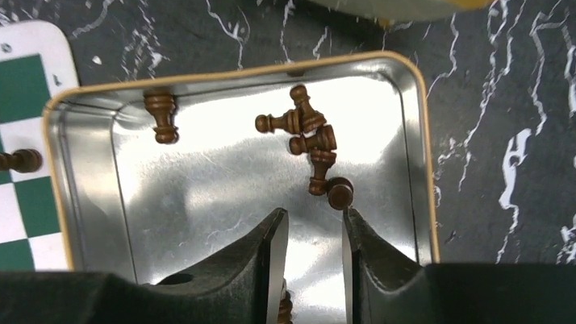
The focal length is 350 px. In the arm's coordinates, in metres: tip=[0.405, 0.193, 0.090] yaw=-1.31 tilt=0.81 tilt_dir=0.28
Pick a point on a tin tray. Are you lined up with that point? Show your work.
Tin tray: pixel (160, 202)
Spot straight below the gripper: (319, 197)
Error right in the image ≈ -0.100 m
Error up in the image ≈ -0.004 m
Image right, in the arm's axes = (cos(yaw), sin(yaw)) = (cos(-1.31), sin(-1.31)) = (0.258, -0.966)
Image up, in the arm's axes = (-sin(yaw), cos(yaw)) = (0.966, 0.258)
Move = error right × image right + error up × image up = -0.100 × (0.258, -0.966) + (-0.004) × (0.966, 0.258) = (-0.030, 0.096) m
Target = tip + move = (0.405, 0.193) + (-0.030, 0.096) = (0.375, 0.289) m
Distance to move = √((-0.030)² + 0.096²) = 0.101 m
Lined up (within 0.02 m)? 0.101 ≥ 0.02, so no
